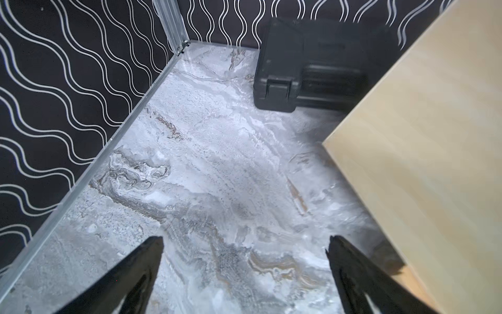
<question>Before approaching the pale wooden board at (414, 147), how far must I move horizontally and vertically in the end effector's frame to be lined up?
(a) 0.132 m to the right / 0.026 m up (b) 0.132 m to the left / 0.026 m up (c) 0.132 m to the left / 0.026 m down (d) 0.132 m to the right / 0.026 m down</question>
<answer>a</answer>
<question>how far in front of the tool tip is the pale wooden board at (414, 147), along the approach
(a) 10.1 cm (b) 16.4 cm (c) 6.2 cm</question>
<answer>c</answer>
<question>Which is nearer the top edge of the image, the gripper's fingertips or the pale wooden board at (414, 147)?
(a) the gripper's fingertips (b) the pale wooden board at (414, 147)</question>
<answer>b</answer>
